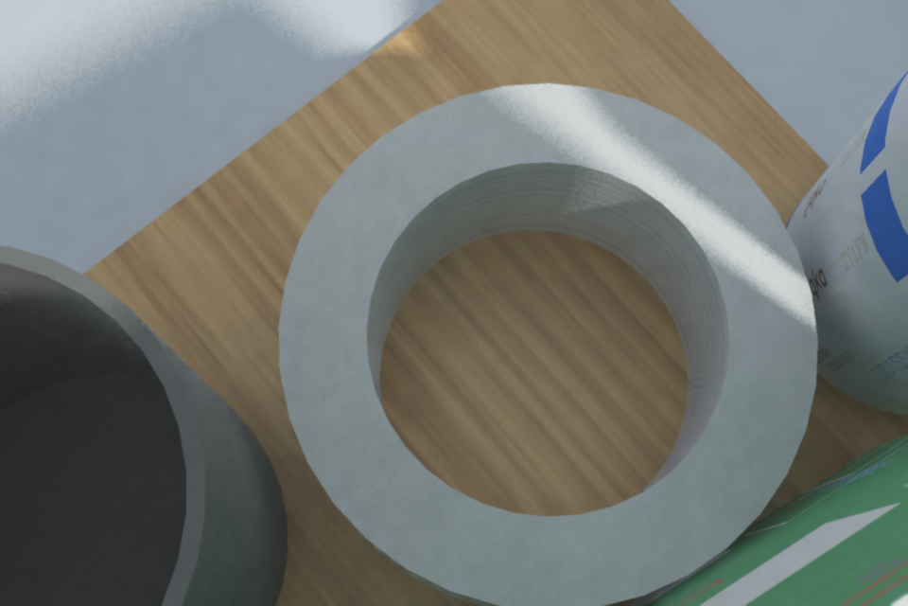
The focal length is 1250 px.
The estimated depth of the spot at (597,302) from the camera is 31.4 cm.
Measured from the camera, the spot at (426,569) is 25.0 cm away.
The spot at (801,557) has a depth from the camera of 17.5 cm.
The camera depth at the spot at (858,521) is 17.4 cm.
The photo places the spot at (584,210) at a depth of 29.8 cm.
